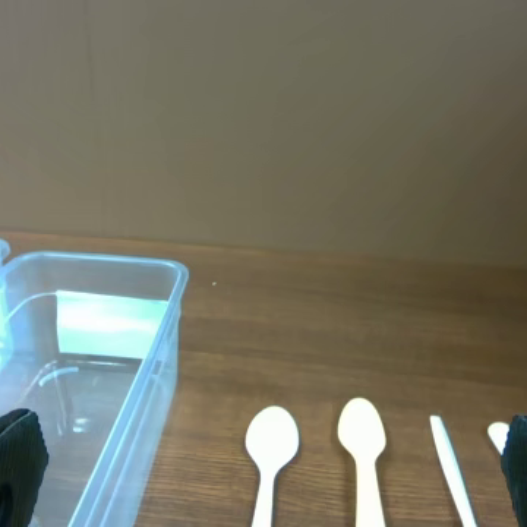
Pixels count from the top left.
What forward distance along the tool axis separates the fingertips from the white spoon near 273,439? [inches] Close to 7.0 inches.
